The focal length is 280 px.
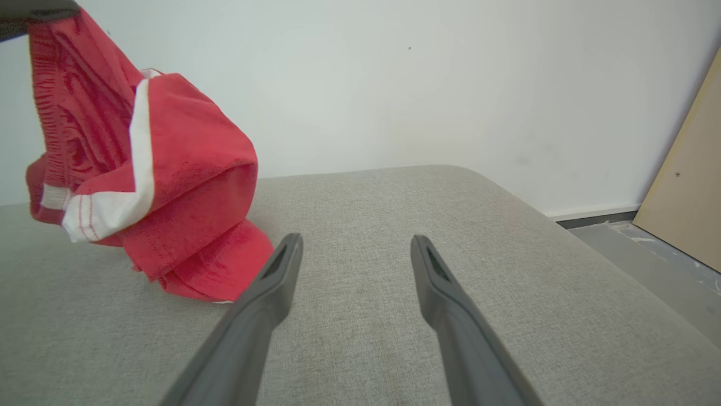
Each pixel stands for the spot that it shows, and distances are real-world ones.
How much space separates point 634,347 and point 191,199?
0.332m

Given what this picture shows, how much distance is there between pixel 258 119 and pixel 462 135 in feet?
1.598

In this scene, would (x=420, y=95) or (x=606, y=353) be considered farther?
(x=420, y=95)

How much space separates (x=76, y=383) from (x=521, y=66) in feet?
2.868

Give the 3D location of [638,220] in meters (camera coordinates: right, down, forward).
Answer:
(1.021, -0.017, 0.967)

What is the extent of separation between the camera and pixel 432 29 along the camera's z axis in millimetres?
566

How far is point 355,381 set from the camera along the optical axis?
17.3 centimetres

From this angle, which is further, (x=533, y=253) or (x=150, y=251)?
(x=533, y=253)

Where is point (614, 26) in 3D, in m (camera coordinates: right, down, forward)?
(0.611, -0.474, 0.617)

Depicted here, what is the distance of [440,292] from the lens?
0.271 ft

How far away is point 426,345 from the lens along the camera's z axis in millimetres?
195

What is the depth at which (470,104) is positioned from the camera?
657 mm

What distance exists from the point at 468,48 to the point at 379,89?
214mm

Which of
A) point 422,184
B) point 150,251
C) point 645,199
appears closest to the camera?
point 150,251

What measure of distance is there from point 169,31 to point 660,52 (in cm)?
116.0

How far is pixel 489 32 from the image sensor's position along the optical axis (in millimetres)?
588

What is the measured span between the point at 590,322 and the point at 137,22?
77.9cm

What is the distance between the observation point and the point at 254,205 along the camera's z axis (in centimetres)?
35.9

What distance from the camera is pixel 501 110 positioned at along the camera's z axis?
679 mm

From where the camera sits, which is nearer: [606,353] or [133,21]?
[606,353]

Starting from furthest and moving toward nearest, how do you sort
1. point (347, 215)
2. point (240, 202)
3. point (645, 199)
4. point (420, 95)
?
1. point (645, 199)
2. point (420, 95)
3. point (347, 215)
4. point (240, 202)

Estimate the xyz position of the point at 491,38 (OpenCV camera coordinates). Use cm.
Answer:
(28.9, -41.0, 59.4)

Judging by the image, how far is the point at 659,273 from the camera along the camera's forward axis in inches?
30.54
